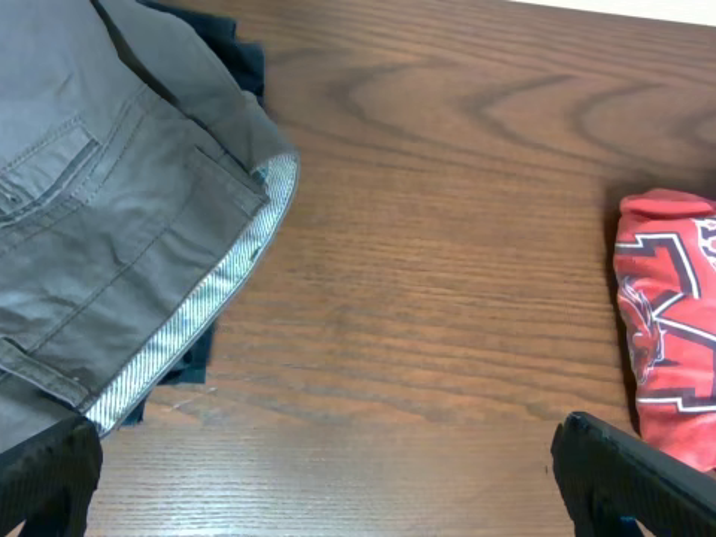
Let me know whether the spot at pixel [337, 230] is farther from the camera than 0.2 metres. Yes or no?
Yes
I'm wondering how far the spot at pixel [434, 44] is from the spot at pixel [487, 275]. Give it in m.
0.197
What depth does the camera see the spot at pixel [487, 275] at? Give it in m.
0.387
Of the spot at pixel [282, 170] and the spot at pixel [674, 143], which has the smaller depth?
spot at pixel [282, 170]
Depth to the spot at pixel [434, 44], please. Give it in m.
0.406
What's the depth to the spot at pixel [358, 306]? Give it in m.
0.363
